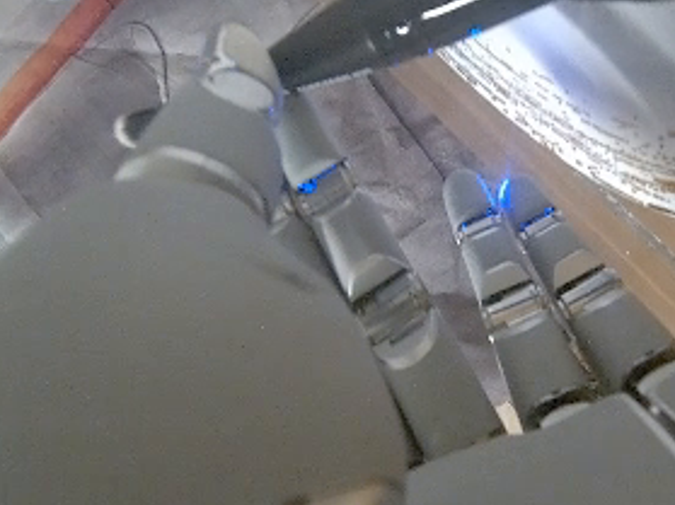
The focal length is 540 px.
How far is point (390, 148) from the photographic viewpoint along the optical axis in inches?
23.45

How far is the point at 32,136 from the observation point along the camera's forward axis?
75.5 centimetres

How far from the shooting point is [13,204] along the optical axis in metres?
0.755

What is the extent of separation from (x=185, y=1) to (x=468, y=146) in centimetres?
38.2

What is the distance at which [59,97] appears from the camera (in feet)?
2.457

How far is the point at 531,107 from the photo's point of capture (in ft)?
0.638

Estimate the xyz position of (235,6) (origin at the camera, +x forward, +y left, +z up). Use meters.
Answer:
(0.686, 0.104, 0.255)

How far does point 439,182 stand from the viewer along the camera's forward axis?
57.2 cm

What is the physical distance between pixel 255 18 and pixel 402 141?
0.221 m

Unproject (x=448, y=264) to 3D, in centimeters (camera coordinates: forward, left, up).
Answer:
(56.8, -12.1, -1.2)

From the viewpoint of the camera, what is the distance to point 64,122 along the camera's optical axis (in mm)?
743

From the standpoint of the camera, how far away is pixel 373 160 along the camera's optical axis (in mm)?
601

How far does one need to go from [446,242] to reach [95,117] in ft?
1.438

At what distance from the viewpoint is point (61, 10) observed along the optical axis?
759 millimetres

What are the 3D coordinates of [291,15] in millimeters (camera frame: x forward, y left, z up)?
(658, 42, 242)
